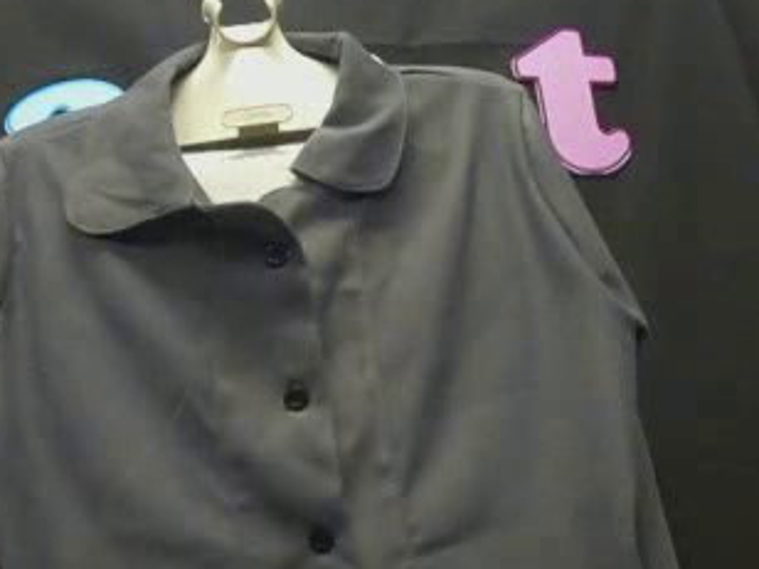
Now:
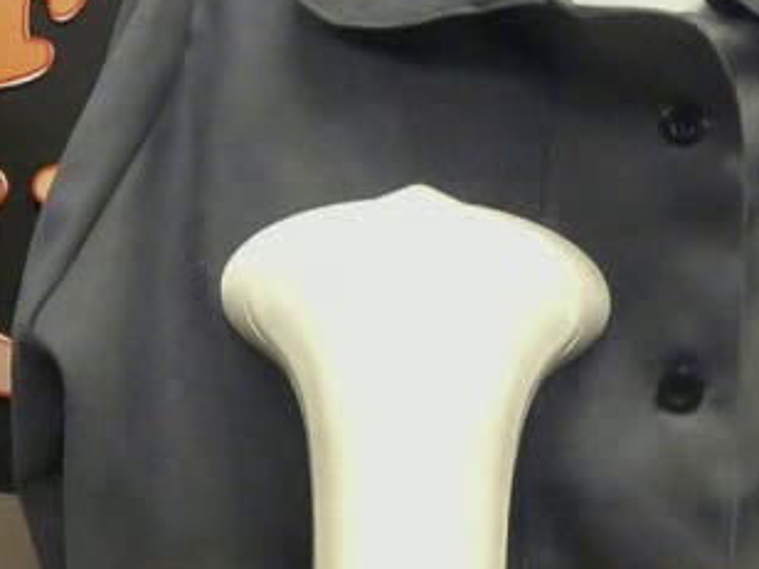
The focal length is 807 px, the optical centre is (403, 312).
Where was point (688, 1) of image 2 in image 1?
[283, 179]
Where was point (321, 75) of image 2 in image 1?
[87, 260]
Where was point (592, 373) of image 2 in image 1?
[246, 394]
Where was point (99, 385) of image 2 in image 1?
[1, 433]
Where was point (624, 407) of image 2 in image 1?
[267, 410]
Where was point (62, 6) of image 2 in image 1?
out of view
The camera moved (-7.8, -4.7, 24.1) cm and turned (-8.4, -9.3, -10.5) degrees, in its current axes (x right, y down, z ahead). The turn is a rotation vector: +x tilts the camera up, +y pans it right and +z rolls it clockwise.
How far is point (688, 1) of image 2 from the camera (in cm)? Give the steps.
Match in image 1: (283, 179)
Lens distortion: too large to triangulate
Estimated depth ≈ 27.7 cm
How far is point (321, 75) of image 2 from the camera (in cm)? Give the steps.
Match in image 1: (87, 260)
Lens distortion: too large to triangulate
Estimated depth ≈ 26.9 cm
